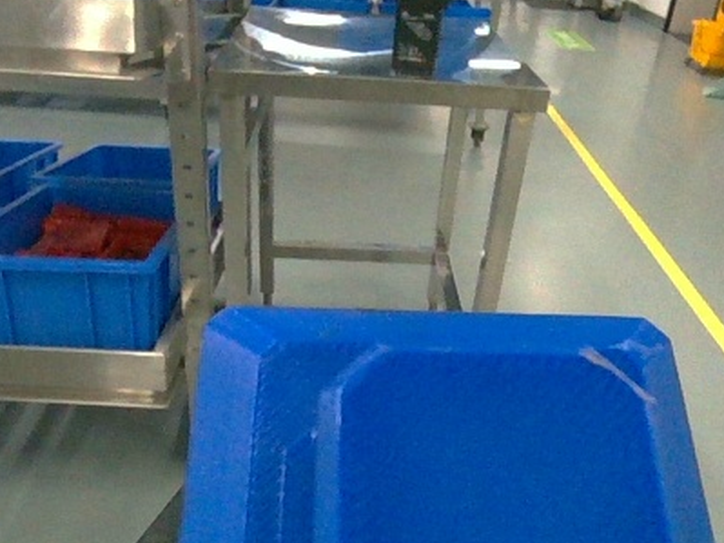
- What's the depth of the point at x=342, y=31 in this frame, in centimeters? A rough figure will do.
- Maybe 153 cm.
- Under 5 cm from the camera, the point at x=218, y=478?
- no
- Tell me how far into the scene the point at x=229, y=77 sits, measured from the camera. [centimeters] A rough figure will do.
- That's 117 cm.
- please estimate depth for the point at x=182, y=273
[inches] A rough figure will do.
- Somewhere near 50 in.
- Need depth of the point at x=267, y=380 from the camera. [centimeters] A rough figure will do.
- Maybe 6 cm.
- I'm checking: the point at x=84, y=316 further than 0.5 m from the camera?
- yes
